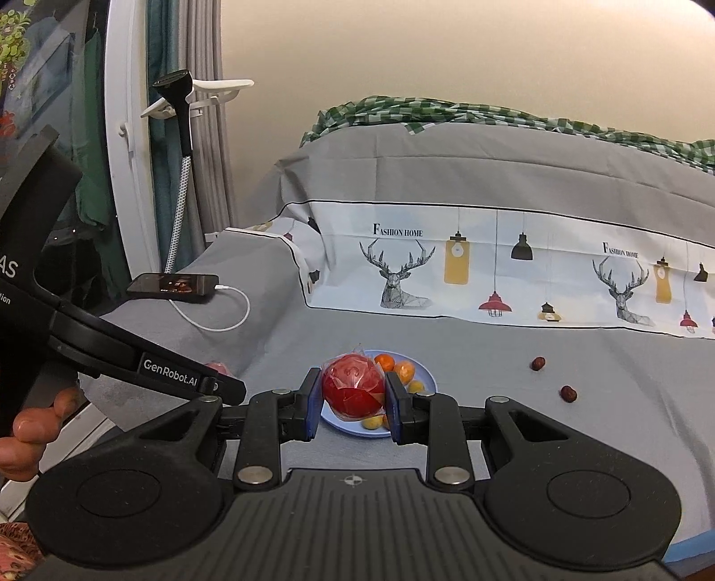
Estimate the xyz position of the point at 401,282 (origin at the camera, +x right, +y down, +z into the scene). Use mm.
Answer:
(116, -45, 836)

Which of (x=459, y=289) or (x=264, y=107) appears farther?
(x=264, y=107)

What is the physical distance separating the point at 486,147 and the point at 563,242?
313 mm

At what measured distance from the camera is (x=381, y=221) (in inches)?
33.79

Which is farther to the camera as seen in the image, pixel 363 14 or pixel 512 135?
pixel 363 14

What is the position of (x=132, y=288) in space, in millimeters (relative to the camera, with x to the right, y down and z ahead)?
(-384, -20, 487)

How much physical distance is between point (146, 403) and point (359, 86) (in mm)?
1021

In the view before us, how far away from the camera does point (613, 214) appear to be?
661 mm

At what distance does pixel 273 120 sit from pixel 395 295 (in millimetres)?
772

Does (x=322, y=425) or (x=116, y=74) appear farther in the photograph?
(x=116, y=74)

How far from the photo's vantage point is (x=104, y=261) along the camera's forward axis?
4.599 ft

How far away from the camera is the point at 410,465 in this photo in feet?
1.315

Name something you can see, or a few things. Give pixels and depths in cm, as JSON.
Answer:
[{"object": "blue plate", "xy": [426, 376], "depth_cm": 53.8}]

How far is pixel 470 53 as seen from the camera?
764mm

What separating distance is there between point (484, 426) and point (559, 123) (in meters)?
1.030

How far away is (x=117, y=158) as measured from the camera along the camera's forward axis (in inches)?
36.77

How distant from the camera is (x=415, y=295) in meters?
0.811

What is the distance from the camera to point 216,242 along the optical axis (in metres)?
0.735
